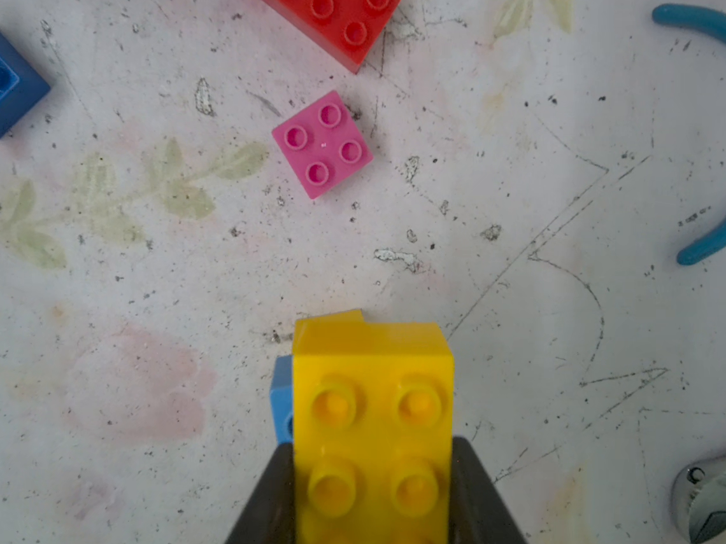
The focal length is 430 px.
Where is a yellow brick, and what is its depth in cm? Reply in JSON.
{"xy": [372, 371], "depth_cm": 8.4}
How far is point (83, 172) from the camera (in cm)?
18.7
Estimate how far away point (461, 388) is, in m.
0.219
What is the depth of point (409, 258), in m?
0.208
